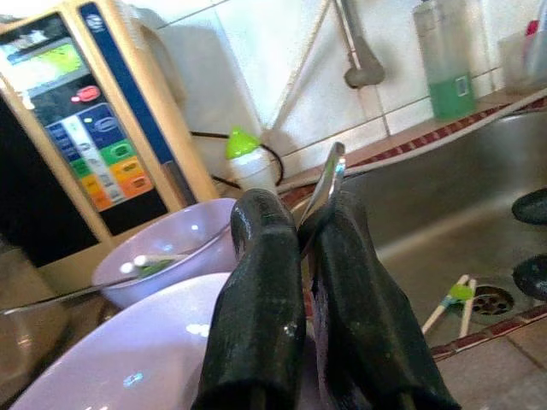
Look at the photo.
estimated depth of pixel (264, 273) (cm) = 6.3
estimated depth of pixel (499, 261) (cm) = 43.4
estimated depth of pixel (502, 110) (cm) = 46.8
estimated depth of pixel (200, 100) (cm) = 50.5
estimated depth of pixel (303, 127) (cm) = 53.8
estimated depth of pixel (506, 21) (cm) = 53.8
